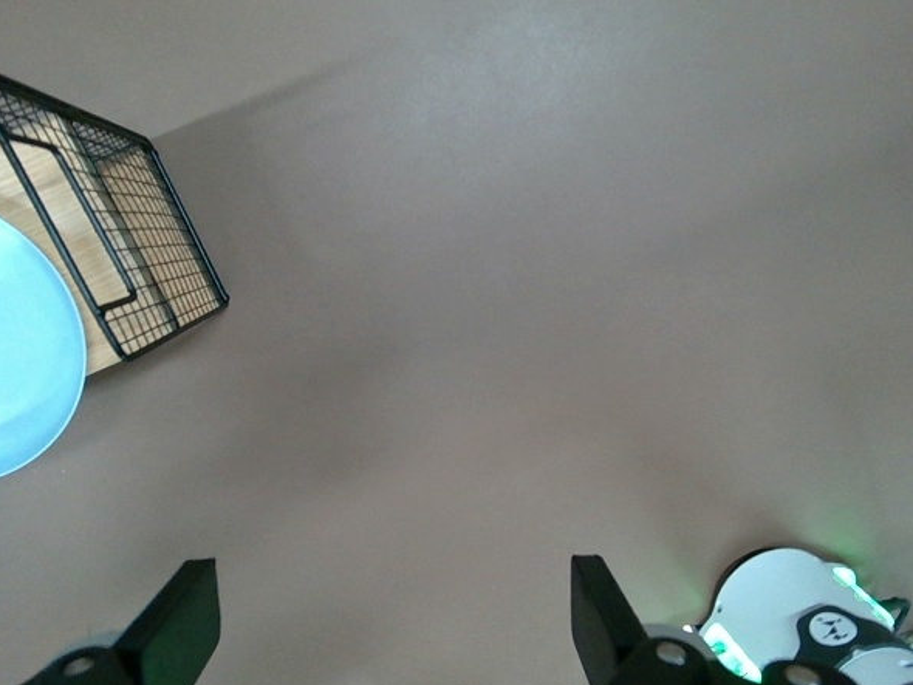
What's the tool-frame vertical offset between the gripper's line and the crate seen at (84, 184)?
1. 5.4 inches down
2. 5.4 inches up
2
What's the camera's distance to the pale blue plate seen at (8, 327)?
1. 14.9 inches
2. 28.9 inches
1
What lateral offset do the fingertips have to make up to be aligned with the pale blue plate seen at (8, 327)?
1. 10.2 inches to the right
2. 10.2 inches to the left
2
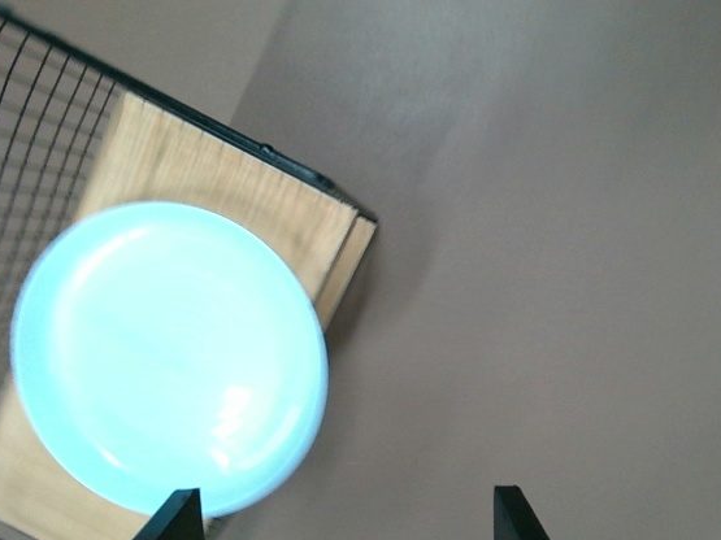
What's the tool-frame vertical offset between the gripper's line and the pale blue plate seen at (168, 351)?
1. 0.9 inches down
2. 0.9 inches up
2
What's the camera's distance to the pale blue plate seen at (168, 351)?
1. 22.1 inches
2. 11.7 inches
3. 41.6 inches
2
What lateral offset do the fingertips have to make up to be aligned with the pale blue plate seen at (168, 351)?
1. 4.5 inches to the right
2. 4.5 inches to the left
2
